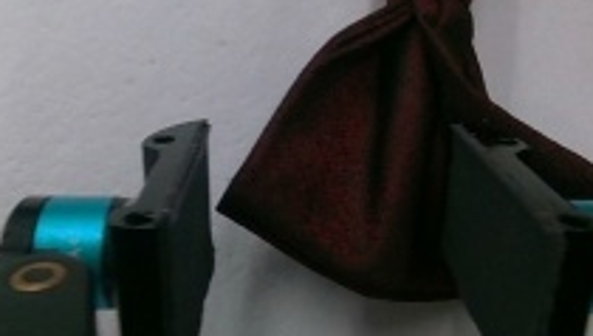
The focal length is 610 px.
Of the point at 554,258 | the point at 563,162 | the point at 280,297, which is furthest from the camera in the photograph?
the point at 280,297

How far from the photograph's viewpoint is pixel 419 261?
97 mm

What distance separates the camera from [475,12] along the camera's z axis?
0.435ft

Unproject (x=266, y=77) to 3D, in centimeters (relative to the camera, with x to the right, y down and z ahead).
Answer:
(-0.6, -1.9, 12.8)

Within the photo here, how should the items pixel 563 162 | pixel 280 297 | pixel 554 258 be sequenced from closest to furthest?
pixel 554 258 < pixel 563 162 < pixel 280 297

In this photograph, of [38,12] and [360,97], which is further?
[38,12]

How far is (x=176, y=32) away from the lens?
13.0cm

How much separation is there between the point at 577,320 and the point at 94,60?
10.3 cm

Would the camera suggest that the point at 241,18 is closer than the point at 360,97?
No

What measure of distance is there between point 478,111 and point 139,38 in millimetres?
73

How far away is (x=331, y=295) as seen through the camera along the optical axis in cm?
11.9

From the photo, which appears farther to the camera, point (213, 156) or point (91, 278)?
point (213, 156)

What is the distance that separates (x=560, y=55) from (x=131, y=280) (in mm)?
103

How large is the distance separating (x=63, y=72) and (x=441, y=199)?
0.272 ft

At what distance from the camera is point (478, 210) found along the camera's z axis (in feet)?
0.28

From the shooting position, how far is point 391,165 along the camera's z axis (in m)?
0.10

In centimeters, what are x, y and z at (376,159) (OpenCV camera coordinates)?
(1.3, -0.1, 9.9)

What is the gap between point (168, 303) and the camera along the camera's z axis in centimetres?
7.3

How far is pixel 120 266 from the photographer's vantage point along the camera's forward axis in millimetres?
71

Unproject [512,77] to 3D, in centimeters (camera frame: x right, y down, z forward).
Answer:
(4.5, -1.9, 12.9)

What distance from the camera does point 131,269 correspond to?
7.1 centimetres

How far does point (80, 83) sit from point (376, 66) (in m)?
0.06
